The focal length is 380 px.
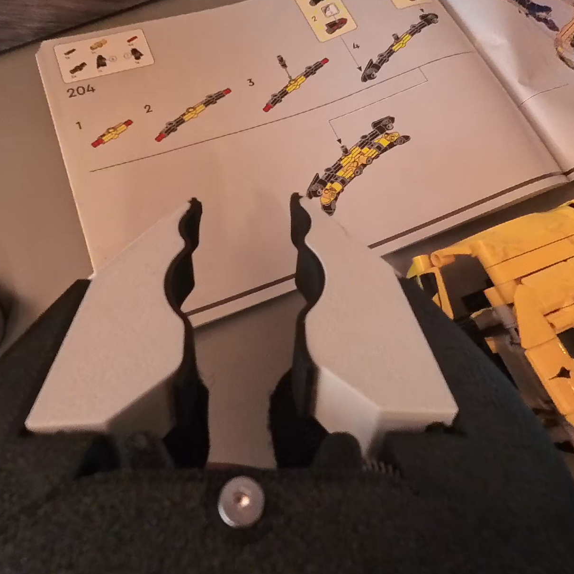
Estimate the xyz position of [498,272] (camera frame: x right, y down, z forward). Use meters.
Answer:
(0.086, -0.008, 0.167)

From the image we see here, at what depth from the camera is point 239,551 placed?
5.0 cm

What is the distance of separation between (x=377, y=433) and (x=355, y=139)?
7.35 inches

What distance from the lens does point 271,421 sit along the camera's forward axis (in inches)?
7.21

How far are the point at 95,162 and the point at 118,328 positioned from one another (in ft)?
0.492

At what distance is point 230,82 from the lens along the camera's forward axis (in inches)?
8.46

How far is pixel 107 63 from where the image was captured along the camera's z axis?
0.666 feet

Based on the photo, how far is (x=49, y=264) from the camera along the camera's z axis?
0.179 metres

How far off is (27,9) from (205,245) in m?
0.170

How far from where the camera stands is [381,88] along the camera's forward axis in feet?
0.730

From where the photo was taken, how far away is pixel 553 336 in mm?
160

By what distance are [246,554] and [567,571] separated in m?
0.040

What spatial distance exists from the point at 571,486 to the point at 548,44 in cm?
29.7

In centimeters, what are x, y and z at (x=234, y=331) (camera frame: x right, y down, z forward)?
(-2.7, 2.0, 18.8)

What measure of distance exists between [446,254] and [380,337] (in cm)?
11.4

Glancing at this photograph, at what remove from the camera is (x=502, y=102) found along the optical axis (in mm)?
231

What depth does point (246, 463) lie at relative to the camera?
0.583ft

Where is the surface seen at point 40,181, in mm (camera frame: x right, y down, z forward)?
(-133, -57, 187)
